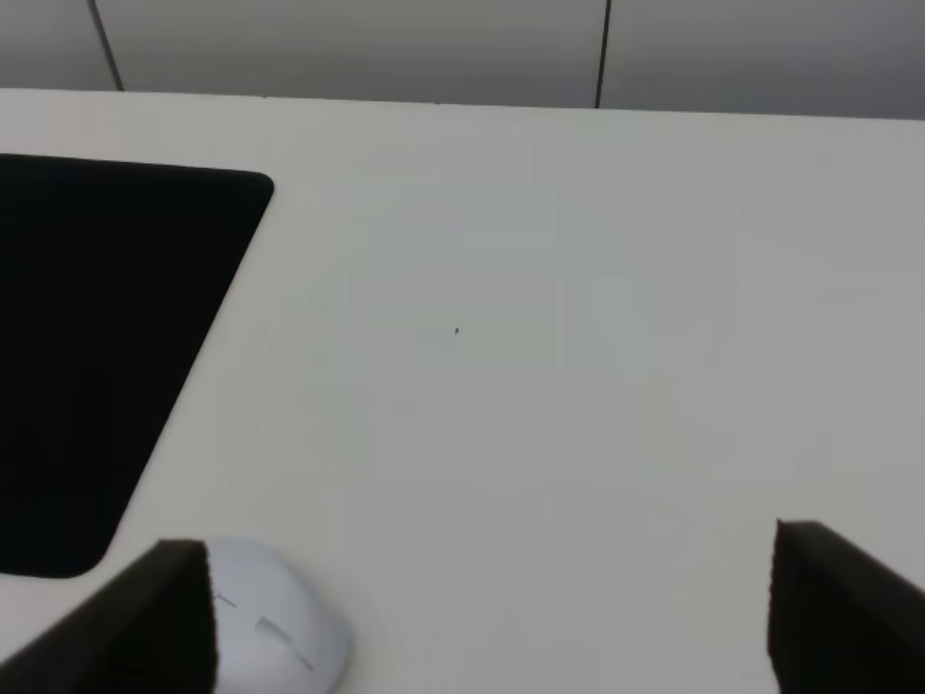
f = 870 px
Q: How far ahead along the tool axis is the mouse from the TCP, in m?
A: 0.185
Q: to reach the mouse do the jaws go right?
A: No
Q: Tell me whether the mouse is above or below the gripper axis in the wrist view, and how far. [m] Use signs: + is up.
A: -0.171
